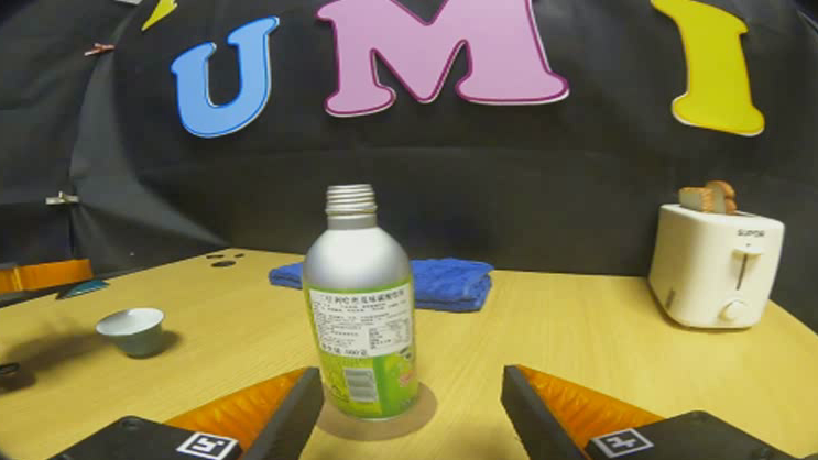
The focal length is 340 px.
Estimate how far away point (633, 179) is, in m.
0.393
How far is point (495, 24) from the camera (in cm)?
34.5
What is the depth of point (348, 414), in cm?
21.0
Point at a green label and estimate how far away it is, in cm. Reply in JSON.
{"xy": [361, 318], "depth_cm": 18.5}
